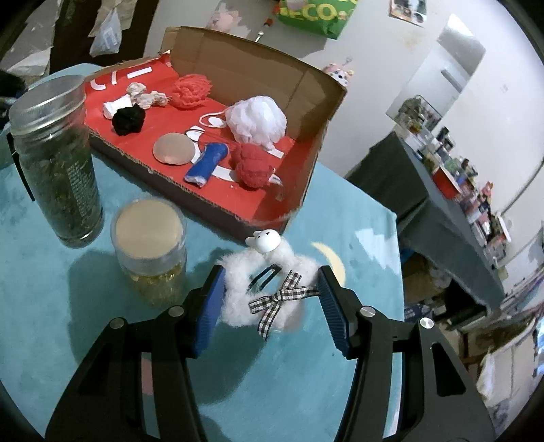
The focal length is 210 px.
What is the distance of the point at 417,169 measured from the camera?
0.640 meters

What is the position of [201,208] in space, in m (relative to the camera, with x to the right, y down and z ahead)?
(-0.059, -0.007, 0.173)

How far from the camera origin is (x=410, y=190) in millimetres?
611

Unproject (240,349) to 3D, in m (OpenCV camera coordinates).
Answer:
(-0.022, 0.101, 0.136)

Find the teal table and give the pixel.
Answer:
(51, 289)

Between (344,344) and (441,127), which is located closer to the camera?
(344,344)

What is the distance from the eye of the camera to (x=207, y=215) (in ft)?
0.584

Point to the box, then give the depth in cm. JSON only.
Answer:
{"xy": [306, 85], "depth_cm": 29.6}

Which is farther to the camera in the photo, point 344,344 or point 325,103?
point 325,103

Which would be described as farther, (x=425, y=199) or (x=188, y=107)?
(x=425, y=199)

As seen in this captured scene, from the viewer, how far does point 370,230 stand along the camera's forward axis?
11.96 inches

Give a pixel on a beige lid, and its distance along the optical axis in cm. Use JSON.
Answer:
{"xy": [149, 245], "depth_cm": 8.4}

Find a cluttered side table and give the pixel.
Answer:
(458, 190)

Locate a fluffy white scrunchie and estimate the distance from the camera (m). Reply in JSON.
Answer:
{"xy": [235, 299], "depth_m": 0.105}

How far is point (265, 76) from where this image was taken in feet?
1.000

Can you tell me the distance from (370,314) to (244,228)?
0.119m

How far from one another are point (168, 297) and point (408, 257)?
1.257m

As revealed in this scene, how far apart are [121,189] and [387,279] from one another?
0.340 metres

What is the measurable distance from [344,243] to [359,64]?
1.072 m

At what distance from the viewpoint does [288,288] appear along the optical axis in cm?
10.2

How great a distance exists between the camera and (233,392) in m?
0.111

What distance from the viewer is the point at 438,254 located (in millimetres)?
607
